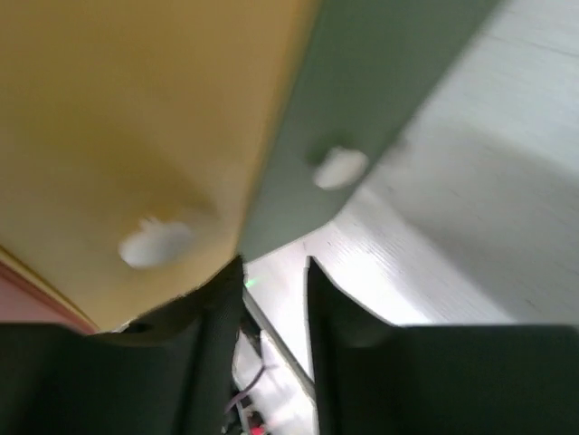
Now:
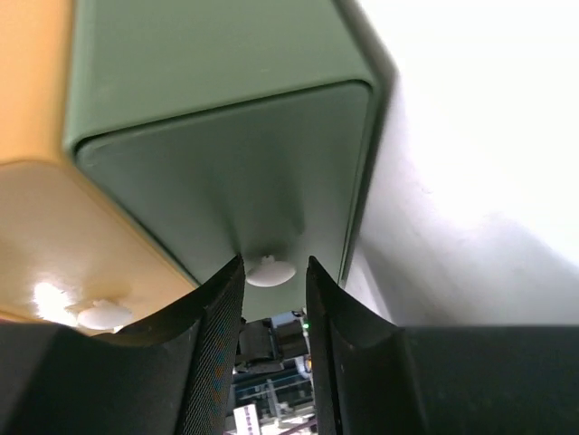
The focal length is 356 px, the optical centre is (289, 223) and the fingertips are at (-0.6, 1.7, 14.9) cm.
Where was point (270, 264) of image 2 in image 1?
[337, 155]
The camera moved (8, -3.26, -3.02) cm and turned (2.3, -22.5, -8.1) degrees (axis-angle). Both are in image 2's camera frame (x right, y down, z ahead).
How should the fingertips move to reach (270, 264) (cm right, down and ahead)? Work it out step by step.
In image 1: (337, 155)
Lens distortion: small
Without the rotation = (337, 155) rotated by (-2.3, 22.5, 8.1) degrees = (505, 180)
Parallax in x = 505 - 270 = 235 px
Pixels from centre = 505 - 289 = 216 px
Depth = (focal length × move right - pixels from centre × move ahead) / parallax = (356 × 8 - 216 × (-3.02)) / 235 = (2848 - (-652.32)) / 235 = 3500.32 / 235 = 14.9 cm
Right of the camera = (x - centre x) × depth / focal length = (270 - 289) × 14.9 / 356 = -0.8 cm
Down from the camera = (y - centre y) × depth / focal length = (264 - 223) × 14.9 / 356 = 1.7 cm
Offset = (right, down, depth) - fingertips = (-0.8, 1.7, 14.9) - (-0.6, 1.7, 14.9) = (-0.2, 0.0, 0.0) cm
Would closing now pinch that exact spot? yes
